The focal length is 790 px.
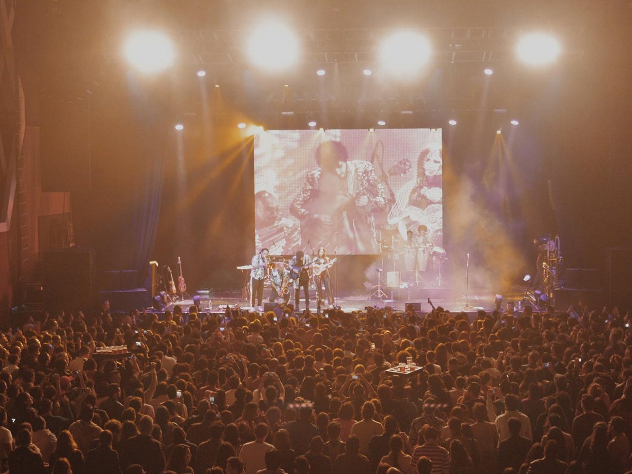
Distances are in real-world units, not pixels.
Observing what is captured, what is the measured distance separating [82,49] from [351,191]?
32.8 ft

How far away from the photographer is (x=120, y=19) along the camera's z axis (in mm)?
17030

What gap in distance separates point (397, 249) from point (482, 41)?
842 cm

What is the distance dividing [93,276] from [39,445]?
12.2m

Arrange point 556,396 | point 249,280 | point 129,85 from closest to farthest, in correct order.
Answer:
point 556,396, point 129,85, point 249,280

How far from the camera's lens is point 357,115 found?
23.7 meters

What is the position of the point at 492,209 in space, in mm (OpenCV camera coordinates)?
(5864, -922, 26125)

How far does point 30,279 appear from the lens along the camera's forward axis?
19.4 meters

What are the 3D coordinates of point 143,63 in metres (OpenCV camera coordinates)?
(-3.89, -3.92, 18.11)

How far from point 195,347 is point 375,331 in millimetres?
2950

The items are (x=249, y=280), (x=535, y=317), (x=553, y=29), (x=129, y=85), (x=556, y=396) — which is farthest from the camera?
(x=249, y=280)

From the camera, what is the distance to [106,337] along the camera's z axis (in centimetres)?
1288

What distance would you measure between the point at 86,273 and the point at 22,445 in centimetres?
1294

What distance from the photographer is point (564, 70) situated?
60.9 ft

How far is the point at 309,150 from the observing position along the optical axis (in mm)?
25225

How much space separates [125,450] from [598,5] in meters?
13.8

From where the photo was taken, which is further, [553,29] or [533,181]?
[533,181]

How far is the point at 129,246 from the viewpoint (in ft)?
71.3

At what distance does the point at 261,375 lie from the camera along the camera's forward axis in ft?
31.5

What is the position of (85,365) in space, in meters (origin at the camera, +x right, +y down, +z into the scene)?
(-2.84, 1.58, 9.93)

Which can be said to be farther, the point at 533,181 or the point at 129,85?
the point at 533,181

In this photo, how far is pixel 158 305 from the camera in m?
21.3
